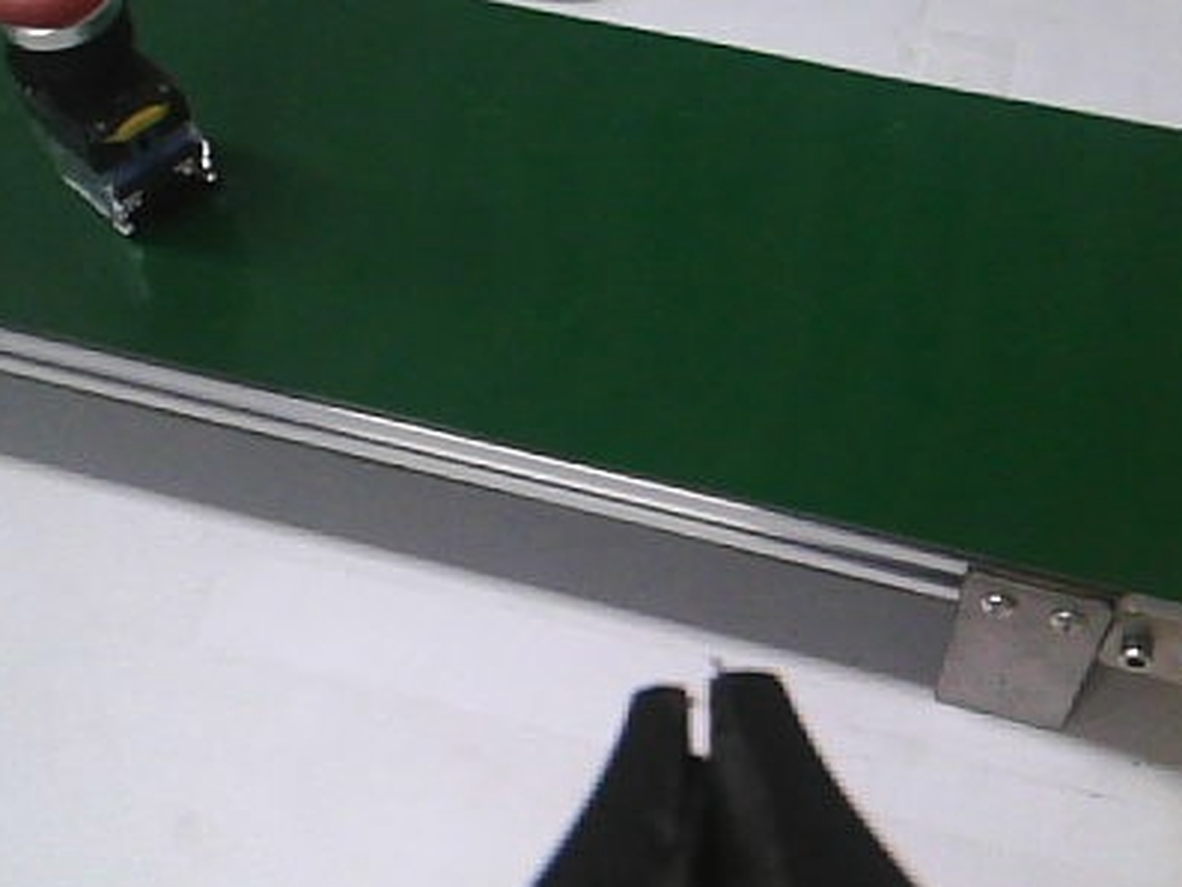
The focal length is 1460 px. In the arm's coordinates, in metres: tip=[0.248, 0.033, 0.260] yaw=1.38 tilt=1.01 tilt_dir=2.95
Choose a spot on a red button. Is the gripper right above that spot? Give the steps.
Red button: pixel (64, 13)
Spot straight below the gripper: below the image
Error right in the image ≈ -0.147 m
Error up in the image ≈ 0.229 m
Image right, in the arm's axes = (cos(yaw), sin(yaw)) = (cos(1.38), sin(1.38)) = (0.190, 0.982)
Image up, in the arm's axes = (-sin(yaw), cos(yaw)) = (-0.982, 0.190)
Move = error right · image right + error up · image up = -0.147 · (0.190, 0.982) + 0.229 · (-0.982, 0.190) = (-0.253, -0.101) m
Goal = tip + move = (0.248, 0.033) + (-0.253, -0.101) = (-0.005, -0.068) m
Length of the move = √((-0.253)² + (-0.101)²) = 0.272 m
Lined up (within 0.02 m)? 0.272 ≥ 0.02, so no
